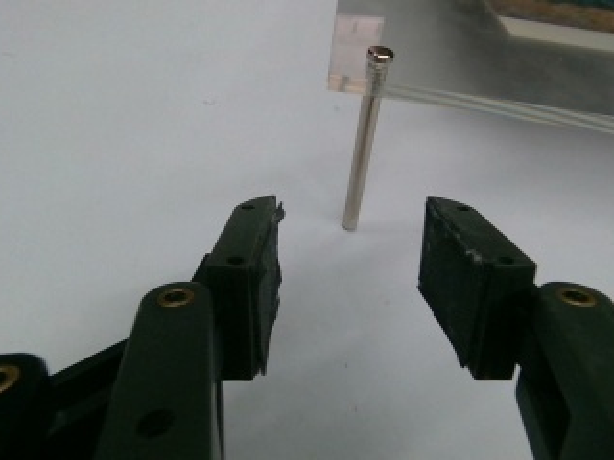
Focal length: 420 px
[request] Taking pixel column 421, row 309 as the reference, how far behind it is pixel column 81, row 144 in depth?
(A) 3.4 centimeters
(B) 7.4 centimeters
[reply] (A)
[request] farther from camera: pixel column 185, row 301 or pixel column 363, row 271?
(A) pixel column 185, row 301
(B) pixel column 363, row 271
[reply] (B)
[request] Determine the distance from pixel column 549, row 365 to pixel column 185, row 301.
(A) 4.0 centimeters
(B) 9.3 centimeters
(C) 6.1 centimeters
(D) 2.7 centimeters
[reply] (C)
[request] In this picture, how far from the camera is pixel column 112, row 62?
(A) 21.8 centimeters
(B) 40.4 centimeters
[reply] (A)
[request] How far away does pixel column 123, row 56 sit from the point where this was shot?
(A) 12.1 centimeters
(B) 22.2 centimeters
[reply] (B)
[request] So how far away from us is pixel column 549, row 365 in this picture?
(A) 12.9 centimeters
(B) 6.6 centimeters
(C) 3.4 centimeters
[reply] (B)
[request] How far is pixel column 421, row 309 located from pixel column 363, row 271?
(A) 2.5 centimeters
(B) 1.2 centimeters
(C) 5.1 centimeters
(D) 10.5 centimeters
[reply] (A)
